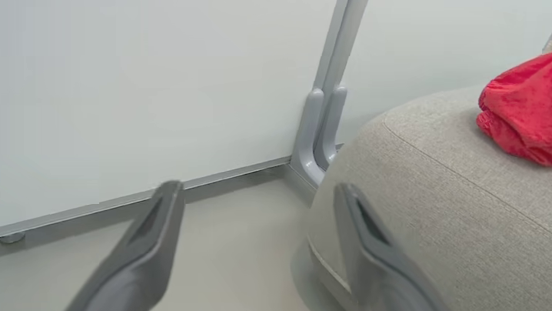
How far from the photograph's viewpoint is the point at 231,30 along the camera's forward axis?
0.573m

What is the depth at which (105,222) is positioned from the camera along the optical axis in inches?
26.12

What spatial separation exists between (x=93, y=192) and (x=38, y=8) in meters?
0.285

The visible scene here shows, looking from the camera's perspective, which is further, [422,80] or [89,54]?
[422,80]

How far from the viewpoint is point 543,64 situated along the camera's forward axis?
424mm

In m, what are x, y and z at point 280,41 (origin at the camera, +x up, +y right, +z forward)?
(0.195, 0.010, 0.646)

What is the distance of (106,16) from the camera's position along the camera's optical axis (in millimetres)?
452

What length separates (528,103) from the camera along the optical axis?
1.314 ft

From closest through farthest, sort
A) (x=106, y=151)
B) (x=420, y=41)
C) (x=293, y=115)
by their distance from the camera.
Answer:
(x=106, y=151)
(x=293, y=115)
(x=420, y=41)

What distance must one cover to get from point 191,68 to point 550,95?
0.446m

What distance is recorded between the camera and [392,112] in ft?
1.689

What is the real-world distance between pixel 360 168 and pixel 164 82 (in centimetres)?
30.7

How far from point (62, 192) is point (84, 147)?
0.280 ft

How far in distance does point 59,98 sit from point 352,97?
601 mm

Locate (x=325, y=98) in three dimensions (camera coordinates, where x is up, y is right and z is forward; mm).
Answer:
(121, 106, 797)

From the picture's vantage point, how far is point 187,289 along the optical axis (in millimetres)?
585

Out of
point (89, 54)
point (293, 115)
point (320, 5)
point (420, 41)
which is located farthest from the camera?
point (420, 41)

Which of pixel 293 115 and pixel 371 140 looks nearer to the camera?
pixel 371 140

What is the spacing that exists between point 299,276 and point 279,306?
0.076m

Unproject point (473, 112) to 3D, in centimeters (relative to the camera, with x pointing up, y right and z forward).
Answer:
(5.5, 24.9, 48.7)

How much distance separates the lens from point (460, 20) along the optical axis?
36.98 inches

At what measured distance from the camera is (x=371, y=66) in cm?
83.5

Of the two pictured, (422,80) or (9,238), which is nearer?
(9,238)
